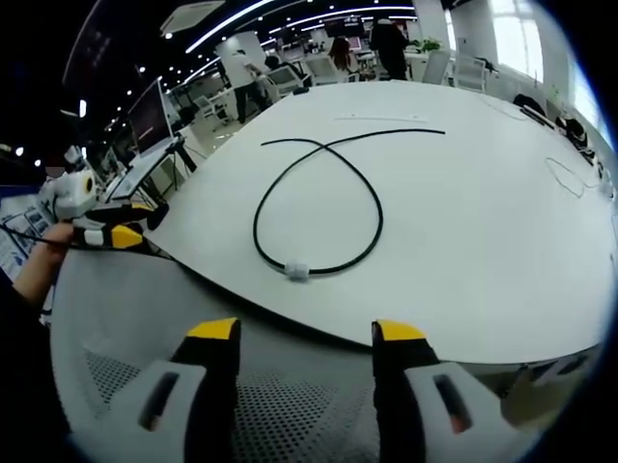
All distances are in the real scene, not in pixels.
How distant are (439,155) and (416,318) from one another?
0.342m

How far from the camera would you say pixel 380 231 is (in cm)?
27.4

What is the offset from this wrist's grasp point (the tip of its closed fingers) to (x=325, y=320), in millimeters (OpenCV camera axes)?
(16, 40, 100)

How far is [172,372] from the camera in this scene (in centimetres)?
4.9

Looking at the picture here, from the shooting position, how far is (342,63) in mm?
1787

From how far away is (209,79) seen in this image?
3.727 m

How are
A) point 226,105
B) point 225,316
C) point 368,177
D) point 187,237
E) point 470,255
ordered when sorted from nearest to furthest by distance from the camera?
point 470,255, point 225,316, point 368,177, point 187,237, point 226,105

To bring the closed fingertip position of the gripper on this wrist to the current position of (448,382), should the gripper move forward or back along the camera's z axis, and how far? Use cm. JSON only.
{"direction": "back", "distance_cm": 8.2}

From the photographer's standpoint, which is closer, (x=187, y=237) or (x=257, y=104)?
(x=187, y=237)

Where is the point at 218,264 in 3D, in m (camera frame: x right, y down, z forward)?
(-0.156, 0.053, 0.328)

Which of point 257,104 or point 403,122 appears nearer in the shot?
point 403,122

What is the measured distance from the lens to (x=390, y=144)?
0.411 m

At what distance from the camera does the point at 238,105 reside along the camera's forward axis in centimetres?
340.8

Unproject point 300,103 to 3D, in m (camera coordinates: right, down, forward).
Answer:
(-0.037, -0.601, 0.799)

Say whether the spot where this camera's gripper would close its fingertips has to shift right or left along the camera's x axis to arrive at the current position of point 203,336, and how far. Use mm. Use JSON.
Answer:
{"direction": "left", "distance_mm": 55}

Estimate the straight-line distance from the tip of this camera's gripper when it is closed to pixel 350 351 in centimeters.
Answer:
10.7

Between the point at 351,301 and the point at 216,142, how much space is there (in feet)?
13.451

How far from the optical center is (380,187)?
1.091ft

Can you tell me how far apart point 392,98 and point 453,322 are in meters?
0.780

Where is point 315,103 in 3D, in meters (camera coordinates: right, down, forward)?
(0.028, -0.560, 0.745)

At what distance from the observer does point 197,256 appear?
0.356m

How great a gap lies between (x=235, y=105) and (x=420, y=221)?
4717mm

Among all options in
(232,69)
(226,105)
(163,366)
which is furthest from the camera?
(226,105)

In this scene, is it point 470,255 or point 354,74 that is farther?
point 354,74

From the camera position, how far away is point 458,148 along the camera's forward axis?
1.139 feet

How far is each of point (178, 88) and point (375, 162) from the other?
5961 millimetres

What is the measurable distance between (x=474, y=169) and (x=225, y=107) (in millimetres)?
5072
